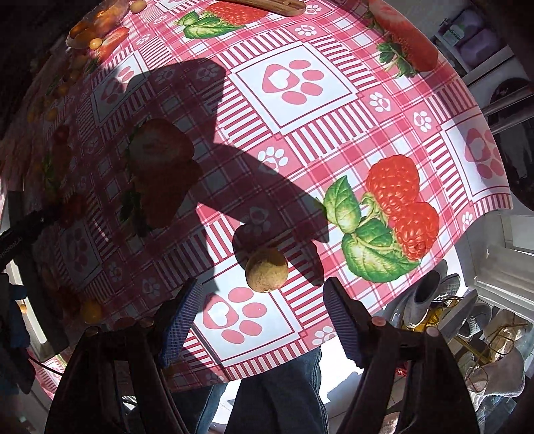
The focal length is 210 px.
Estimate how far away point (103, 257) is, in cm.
15.6
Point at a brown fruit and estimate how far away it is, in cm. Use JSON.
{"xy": [266, 270], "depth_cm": 12.1}
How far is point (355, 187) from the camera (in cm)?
13.2
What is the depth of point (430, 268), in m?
0.13
